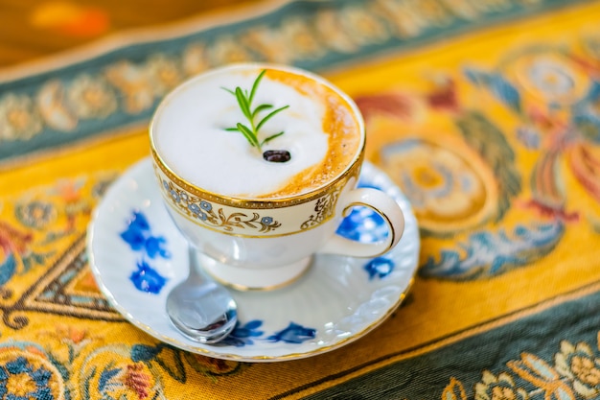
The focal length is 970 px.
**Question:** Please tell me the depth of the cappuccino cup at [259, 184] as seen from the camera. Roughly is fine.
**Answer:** 39 cm

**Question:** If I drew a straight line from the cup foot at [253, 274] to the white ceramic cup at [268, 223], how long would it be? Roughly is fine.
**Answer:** 4 cm

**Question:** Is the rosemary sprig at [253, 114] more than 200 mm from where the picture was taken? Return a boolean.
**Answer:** true

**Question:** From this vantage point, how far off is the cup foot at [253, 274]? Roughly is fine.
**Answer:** 43 cm

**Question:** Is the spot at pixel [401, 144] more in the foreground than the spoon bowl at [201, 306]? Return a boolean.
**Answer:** false

